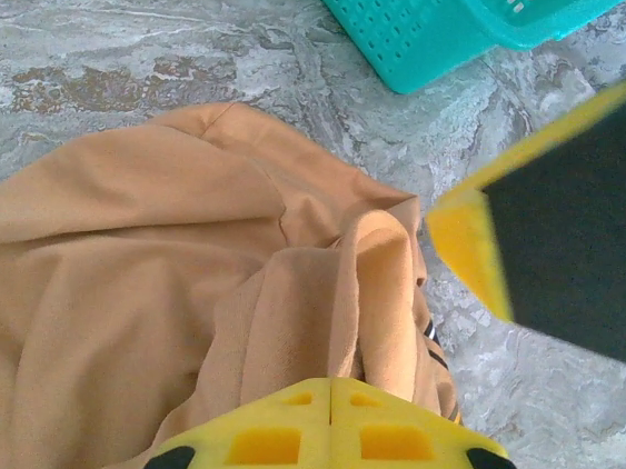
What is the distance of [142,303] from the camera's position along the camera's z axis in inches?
6.95

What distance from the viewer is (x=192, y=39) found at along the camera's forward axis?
27.0cm

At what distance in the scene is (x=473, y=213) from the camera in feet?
0.35

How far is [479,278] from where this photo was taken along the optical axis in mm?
114

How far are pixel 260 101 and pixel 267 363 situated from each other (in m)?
0.19

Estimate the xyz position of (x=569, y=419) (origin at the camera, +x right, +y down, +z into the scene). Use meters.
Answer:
(0.176, 0.127, 0.291)

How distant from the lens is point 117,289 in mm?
176

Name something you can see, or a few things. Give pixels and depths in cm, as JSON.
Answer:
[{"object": "t-shirt", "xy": [162, 250], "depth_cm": 18.9}]

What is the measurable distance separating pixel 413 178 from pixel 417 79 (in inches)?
2.70

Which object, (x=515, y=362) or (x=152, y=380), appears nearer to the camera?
(x=152, y=380)

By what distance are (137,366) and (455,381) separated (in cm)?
18.6

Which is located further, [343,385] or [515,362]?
[515,362]

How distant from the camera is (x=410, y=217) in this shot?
259 millimetres

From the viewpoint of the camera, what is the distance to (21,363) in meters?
0.16

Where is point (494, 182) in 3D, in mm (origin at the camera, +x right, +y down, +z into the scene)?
(42, -12, 100)

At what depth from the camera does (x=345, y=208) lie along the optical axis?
267 mm

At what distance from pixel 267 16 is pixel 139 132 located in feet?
0.51

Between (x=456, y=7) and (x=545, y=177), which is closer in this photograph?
(x=545, y=177)
